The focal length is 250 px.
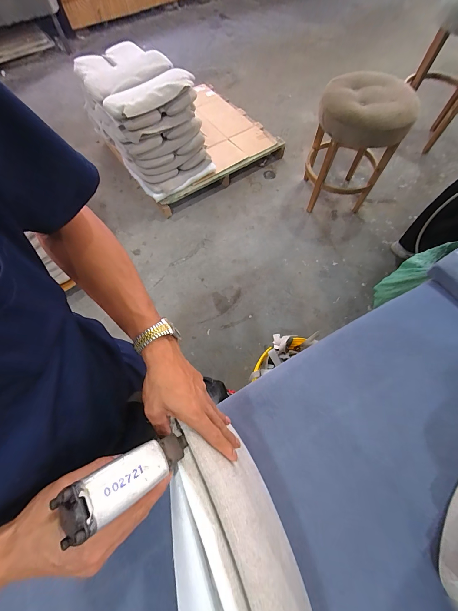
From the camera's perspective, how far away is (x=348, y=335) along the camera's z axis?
555 millimetres

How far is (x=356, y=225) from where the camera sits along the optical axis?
1596 millimetres

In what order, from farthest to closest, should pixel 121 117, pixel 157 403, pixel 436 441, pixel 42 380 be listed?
pixel 121 117, pixel 436 441, pixel 157 403, pixel 42 380

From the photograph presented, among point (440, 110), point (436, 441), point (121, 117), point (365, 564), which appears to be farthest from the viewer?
point (440, 110)

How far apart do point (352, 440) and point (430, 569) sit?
19.5 cm

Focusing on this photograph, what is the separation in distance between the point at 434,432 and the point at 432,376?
0.104m

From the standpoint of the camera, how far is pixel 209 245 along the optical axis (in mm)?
1606

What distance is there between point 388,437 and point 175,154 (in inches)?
65.43

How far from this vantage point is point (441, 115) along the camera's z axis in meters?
1.757

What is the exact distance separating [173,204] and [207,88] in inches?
52.69

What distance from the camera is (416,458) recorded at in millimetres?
449

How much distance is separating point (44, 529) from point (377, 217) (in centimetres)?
194.1

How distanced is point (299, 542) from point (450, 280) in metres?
0.602

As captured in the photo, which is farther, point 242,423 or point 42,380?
point 242,423

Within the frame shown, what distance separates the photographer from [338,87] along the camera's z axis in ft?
3.764

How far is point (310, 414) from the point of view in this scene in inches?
19.17

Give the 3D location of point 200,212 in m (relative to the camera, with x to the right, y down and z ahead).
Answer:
(-0.198, -0.639, 1.713)

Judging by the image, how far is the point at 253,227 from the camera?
1631mm

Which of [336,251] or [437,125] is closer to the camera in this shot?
[336,251]

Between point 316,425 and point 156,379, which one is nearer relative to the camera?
point 156,379

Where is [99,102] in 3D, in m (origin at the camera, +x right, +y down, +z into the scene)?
(-0.672, -1.052, 1.294)

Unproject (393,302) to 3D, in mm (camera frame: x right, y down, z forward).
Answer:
(382, -8, 580)

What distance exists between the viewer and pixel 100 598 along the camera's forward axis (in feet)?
1.299
